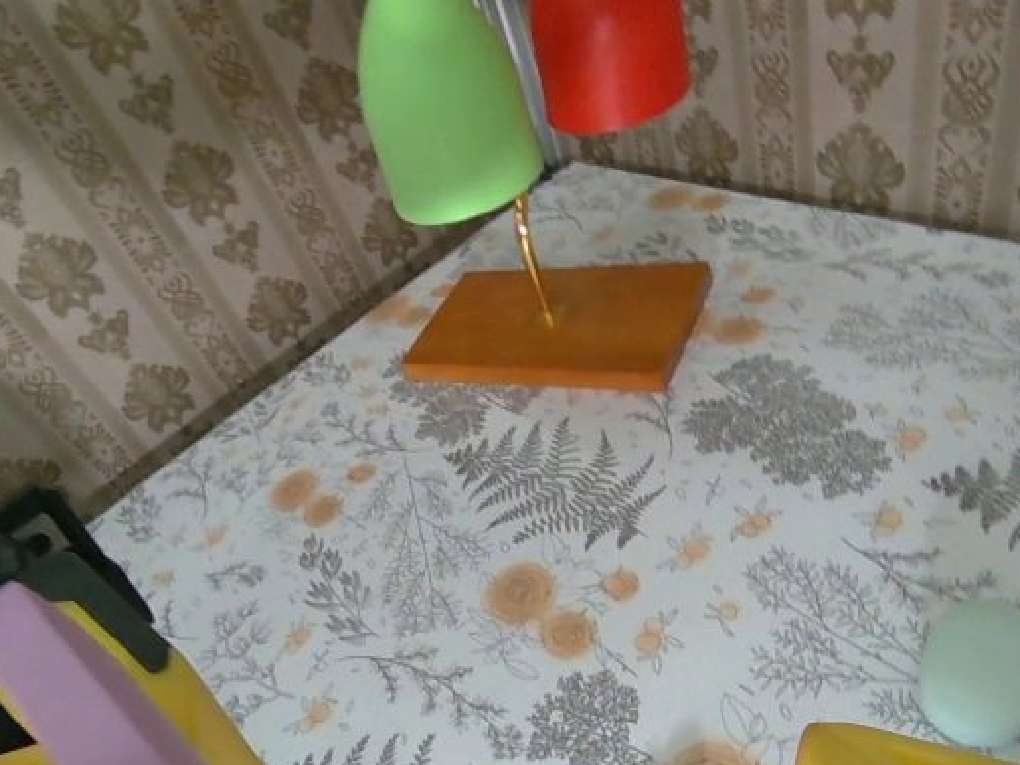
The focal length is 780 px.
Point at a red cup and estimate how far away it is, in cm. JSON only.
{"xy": [607, 60], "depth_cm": 39.1}
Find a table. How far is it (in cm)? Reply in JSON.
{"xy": [469, 594], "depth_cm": 45.1}
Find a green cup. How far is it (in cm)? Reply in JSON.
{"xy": [445, 109], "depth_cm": 35.6}
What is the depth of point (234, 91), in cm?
65.2
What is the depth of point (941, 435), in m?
0.407
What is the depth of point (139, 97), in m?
0.615
